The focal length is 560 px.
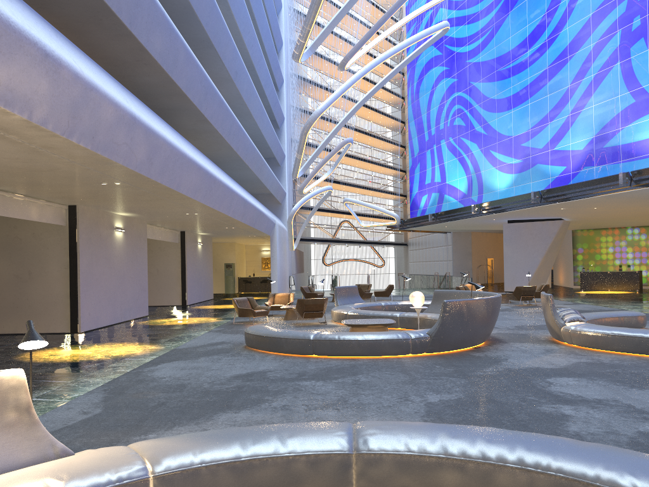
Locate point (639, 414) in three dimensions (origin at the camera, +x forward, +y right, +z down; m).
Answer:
(5.91, 3.32, 1.60)

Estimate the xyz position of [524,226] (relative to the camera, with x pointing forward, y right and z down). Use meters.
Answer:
(31.86, 11.34, -2.04)

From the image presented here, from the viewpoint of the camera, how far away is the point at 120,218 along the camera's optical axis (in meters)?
18.0

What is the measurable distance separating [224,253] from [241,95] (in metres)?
17.4

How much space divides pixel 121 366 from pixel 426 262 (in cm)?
4481

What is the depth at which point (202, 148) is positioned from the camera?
2368 cm

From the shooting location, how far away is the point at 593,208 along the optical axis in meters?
26.4

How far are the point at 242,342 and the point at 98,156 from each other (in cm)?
525

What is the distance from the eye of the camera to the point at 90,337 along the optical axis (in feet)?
45.9

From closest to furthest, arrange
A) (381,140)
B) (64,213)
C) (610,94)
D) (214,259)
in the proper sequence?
(64,213)
(610,94)
(214,259)
(381,140)

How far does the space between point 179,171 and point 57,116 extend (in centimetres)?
535

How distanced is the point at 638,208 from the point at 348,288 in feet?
52.5

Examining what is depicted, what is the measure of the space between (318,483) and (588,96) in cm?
2410

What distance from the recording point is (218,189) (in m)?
16.4

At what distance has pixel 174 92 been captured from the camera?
16159 millimetres

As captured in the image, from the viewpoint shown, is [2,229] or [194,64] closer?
[194,64]

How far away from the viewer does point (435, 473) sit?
12.3 ft

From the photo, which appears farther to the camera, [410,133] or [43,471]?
[410,133]

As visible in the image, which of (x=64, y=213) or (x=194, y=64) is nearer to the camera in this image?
(x=194, y=64)

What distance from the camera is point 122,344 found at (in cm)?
1254

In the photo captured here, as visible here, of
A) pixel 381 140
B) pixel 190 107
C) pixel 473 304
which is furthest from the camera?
pixel 381 140

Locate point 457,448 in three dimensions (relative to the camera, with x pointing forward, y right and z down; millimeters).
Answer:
(3766, 894, 1246)

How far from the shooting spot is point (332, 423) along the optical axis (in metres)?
4.28
